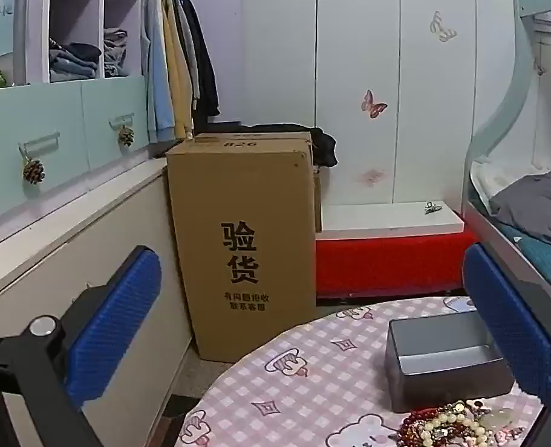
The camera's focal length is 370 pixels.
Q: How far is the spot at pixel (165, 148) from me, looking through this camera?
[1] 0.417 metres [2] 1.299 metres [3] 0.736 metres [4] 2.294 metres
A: 2
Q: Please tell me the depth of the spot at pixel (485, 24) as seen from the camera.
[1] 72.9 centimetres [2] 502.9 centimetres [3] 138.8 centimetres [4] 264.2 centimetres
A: 3
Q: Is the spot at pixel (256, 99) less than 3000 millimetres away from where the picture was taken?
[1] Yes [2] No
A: 1
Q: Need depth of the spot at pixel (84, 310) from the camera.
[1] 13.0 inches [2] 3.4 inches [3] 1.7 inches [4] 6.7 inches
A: 2
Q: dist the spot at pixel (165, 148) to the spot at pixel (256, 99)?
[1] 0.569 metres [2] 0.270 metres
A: 1
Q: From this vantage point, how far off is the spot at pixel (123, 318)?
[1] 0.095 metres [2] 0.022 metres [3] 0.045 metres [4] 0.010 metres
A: 1
